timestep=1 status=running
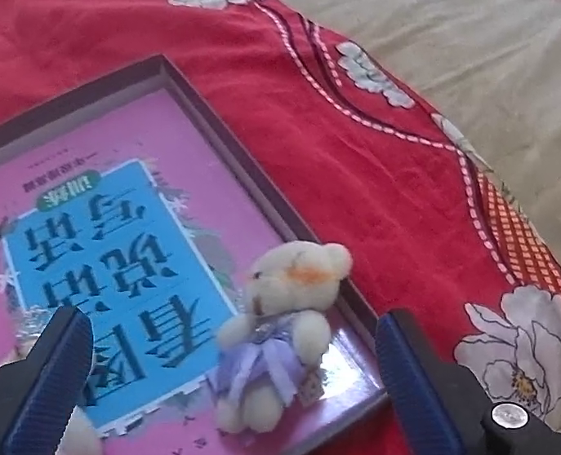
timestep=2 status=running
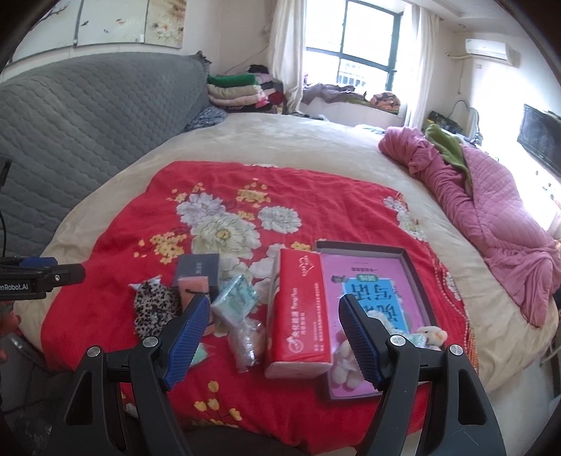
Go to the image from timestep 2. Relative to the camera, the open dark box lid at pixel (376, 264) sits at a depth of 434 millimetres.
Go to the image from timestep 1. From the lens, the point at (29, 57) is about 439 millimetres away.
